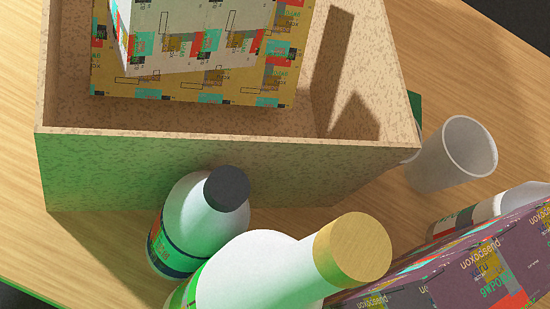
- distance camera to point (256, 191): 470mm
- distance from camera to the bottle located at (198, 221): 342mm
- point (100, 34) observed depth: 443mm
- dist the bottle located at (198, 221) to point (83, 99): 239mm
